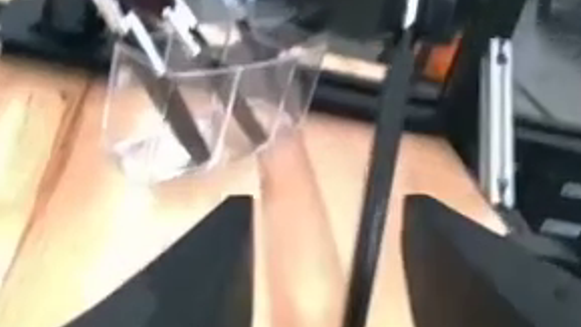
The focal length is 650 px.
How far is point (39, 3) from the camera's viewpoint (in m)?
0.576

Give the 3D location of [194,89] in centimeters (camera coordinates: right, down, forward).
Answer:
(-6.2, -4.8, 41.6)

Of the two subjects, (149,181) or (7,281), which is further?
(149,181)

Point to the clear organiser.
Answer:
[204, 95]

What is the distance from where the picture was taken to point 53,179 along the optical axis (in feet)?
1.305

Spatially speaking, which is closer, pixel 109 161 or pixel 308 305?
pixel 308 305

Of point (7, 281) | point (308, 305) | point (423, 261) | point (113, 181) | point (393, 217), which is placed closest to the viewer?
point (423, 261)

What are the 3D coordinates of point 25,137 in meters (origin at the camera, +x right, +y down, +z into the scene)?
(-0.177, -0.018, 0.429)

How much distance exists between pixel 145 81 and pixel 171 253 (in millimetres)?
343

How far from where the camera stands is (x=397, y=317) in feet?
1.235

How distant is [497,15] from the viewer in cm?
57.4

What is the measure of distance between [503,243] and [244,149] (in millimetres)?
388

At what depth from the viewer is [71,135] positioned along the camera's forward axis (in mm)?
448

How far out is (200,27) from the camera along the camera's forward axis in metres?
0.438

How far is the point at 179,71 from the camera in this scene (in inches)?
16.20

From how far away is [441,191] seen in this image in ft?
1.751

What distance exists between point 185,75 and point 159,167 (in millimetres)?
72

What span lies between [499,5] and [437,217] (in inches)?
20.62
